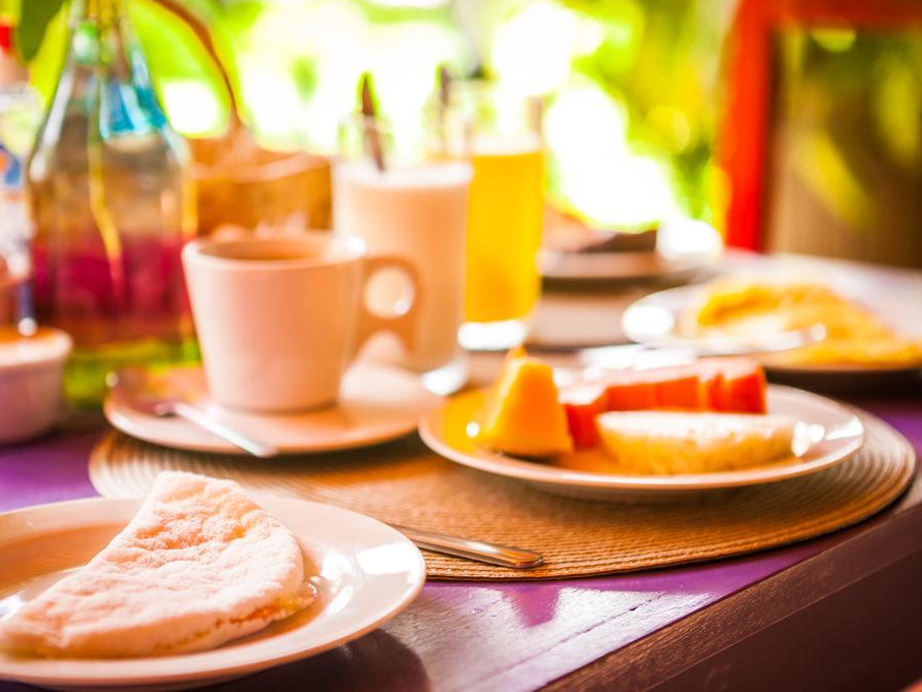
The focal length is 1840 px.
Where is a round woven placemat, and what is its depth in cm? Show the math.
Location: (538, 512)
Edges: (95, 480), (901, 493)
Span in pixels = √((901 − 95)² + (493 − 480)²) = 806 px
True span ≈ 35.9 cm
Distance from the camera = focal length × true span ÷ span in pixels = 1840 × 35.9 ÷ 806 = 82.0 cm
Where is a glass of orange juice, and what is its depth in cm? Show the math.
Location: (497, 207)
Edges: (491, 83), (505, 348)
Span in pixels = √((505 − 491)² + (348 − 83)²) = 265 px
True span ≈ 15.8 cm
Distance from the camera = focal length × true span ÷ span in pixels = 1840 × 15.8 ÷ 265 = 109.7 cm
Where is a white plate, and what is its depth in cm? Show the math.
Location: (811, 455)
Edges: (436, 451), (861, 445)
Span in pixels = √((861 − 436)² + (451 − 445)²) = 425 px
True span ≈ 18.9 cm
Distance from the camera = focal length × true span ÷ span in pixels = 1840 × 18.9 ÷ 425 = 81.8 cm
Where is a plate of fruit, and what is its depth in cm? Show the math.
Location: (641, 430)
Edges: (419, 427), (863, 430)
Span in pixels = √((863 − 419)² + (430 − 427)²) = 444 px
True span ≈ 19.8 cm
Distance from the camera = focal length × true span ÷ span in pixels = 1840 × 19.8 ÷ 444 = 82.1 cm
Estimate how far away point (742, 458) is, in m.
0.800
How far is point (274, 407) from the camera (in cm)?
91.3
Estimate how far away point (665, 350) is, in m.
1.072
